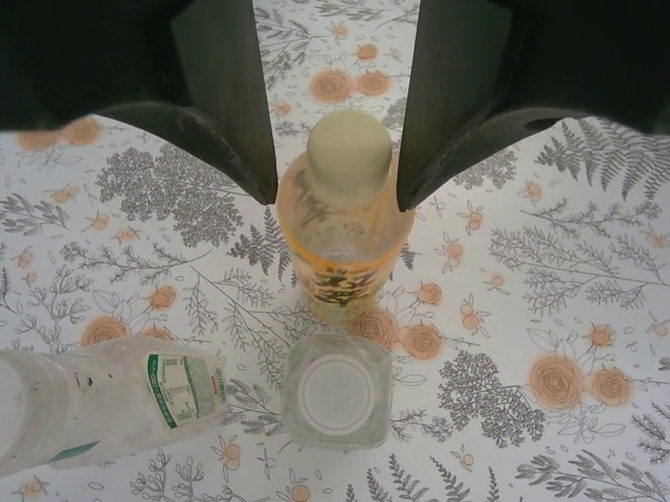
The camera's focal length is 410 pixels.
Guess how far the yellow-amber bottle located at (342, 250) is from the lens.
6.5 in, roughly.
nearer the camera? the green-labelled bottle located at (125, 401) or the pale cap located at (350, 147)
It looks like the pale cap is nearer.
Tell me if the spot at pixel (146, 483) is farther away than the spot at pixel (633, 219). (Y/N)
N.
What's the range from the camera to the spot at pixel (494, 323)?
It's roughly 13.0 in from the lens.
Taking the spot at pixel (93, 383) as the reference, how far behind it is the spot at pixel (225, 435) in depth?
It's 6.5 in farther away.
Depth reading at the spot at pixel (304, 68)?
Roughly 16.1 in.
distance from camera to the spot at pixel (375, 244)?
The depth is 6.6 in.
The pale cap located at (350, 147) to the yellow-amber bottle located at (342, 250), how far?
About 1.7 in apart.
